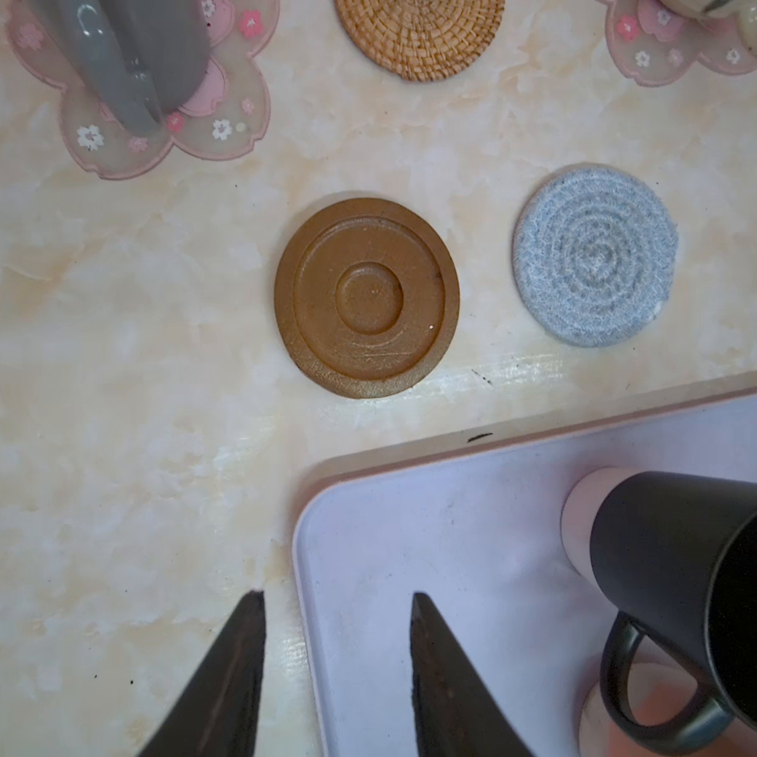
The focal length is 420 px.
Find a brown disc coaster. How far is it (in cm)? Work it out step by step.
Pixel: (368, 279)
Edge pixels: (322, 210), (410, 386)
Span in pixels = √((410 - 322)² + (386 - 210)²) = 197 px
Physical span ≈ 10.8 cm
Depth = focal length × physical span / span in pixels = 420 × 10.8 / 197 = 23.0 cm
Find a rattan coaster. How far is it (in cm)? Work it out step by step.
Pixel: (422, 38)
Edge pixels: (353, 40), (491, 40)
Span in pixels = 491 - 353 = 138 px
Physical span ≈ 8.6 cm
Depth = focal length × physical span / span in pixels = 420 × 8.6 / 138 = 26.2 cm
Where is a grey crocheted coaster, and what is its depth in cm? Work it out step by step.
Pixel: (595, 234)
Edge pixels: (534, 316), (655, 194)
Span in pixels = √((655 - 534)² + (316 - 194)²) = 172 px
Physical span ≈ 10.9 cm
Depth = focal length × physical span / span in pixels = 420 × 10.9 / 172 = 26.6 cm
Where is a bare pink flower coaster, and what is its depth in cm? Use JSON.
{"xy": [216, 127], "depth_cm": 25.0}
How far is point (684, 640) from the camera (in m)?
0.17
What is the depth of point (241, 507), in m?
0.25
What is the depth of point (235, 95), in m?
0.25
